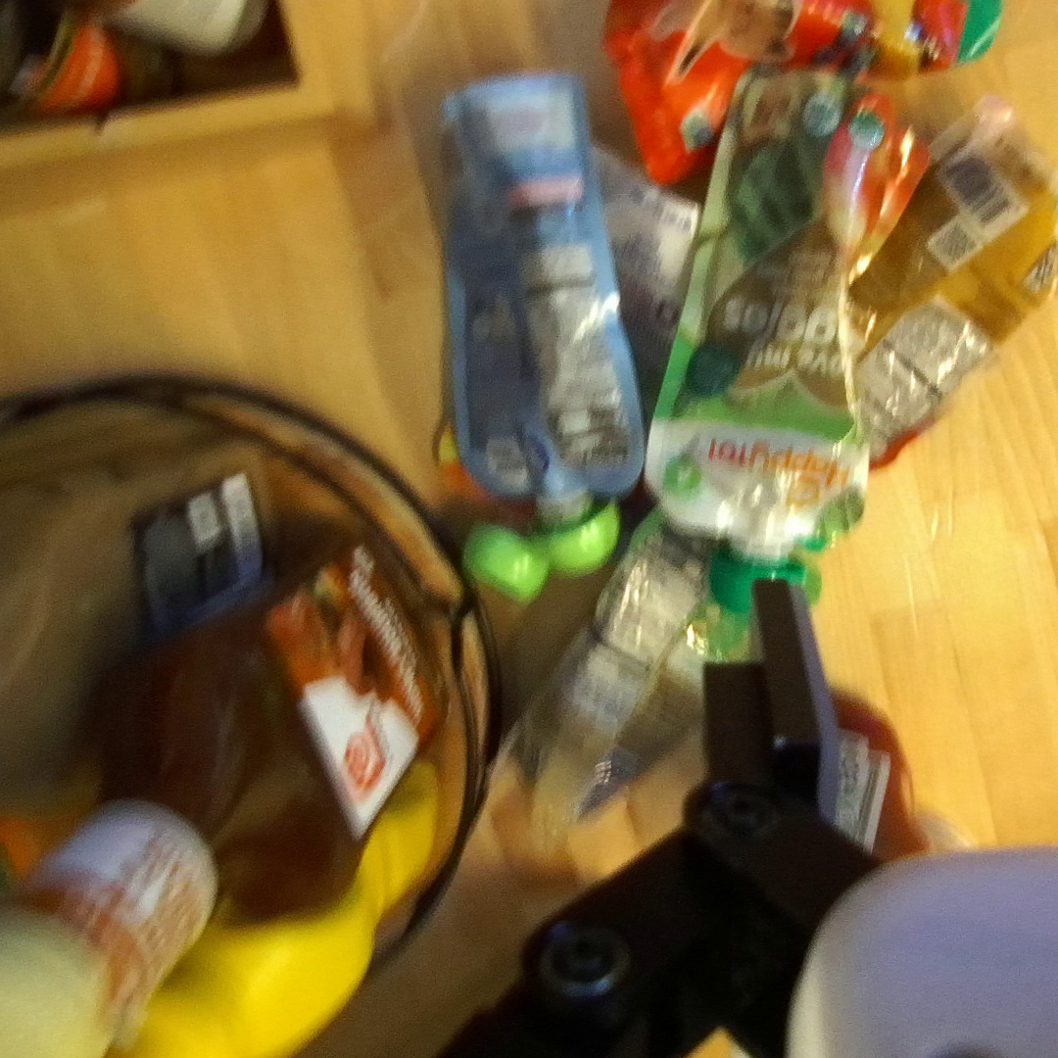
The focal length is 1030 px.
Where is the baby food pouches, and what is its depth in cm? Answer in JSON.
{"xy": [547, 294], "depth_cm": 31.8}
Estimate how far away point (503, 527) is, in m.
0.371
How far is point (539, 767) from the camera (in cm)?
37.3
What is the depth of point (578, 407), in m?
0.328
